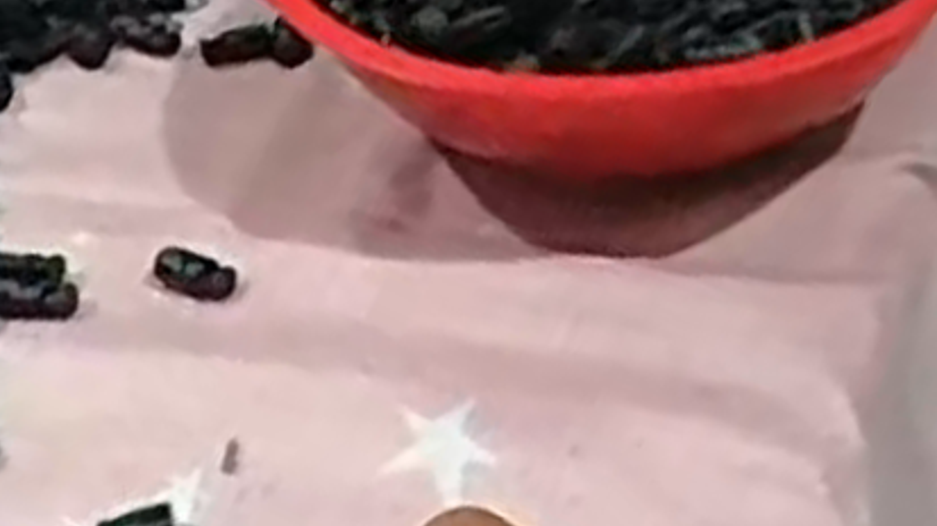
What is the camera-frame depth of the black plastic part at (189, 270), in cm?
57.9
